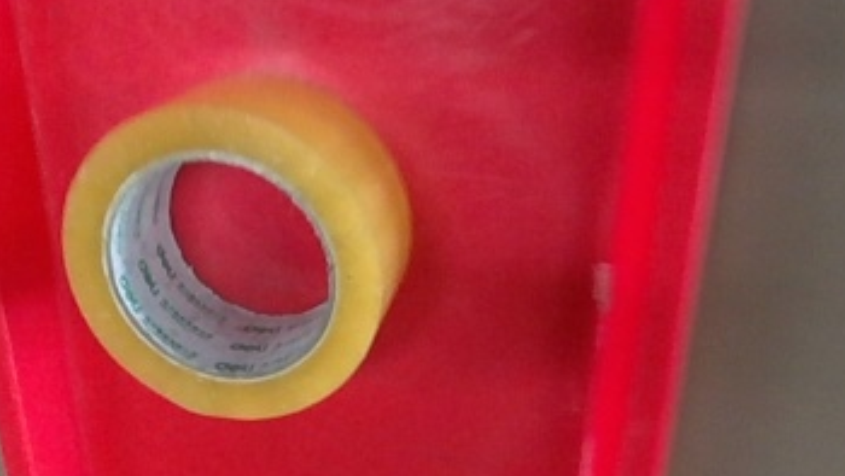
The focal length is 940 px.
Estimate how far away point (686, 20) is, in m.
0.265
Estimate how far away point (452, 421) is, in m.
0.367
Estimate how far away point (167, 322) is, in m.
0.341
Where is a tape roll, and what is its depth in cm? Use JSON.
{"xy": [230, 361], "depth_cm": 33.6}
